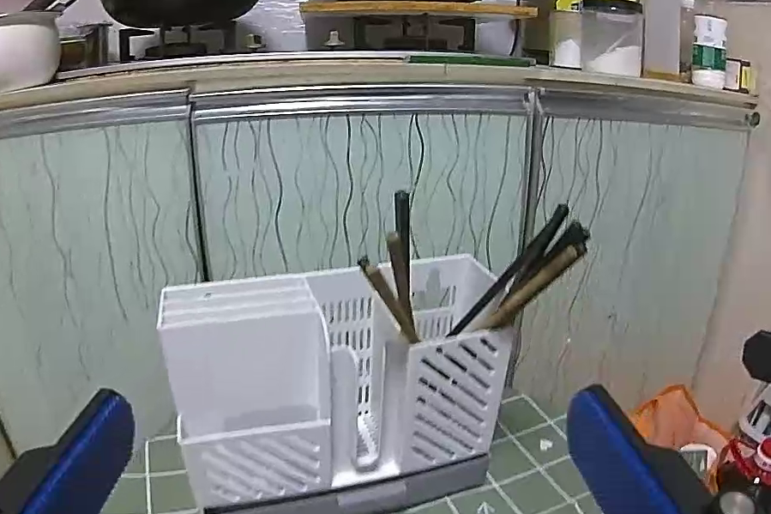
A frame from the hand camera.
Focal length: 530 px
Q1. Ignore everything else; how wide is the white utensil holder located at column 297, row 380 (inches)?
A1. around 6.5 inches

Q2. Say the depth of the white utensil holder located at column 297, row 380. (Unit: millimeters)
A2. around 341 millimeters

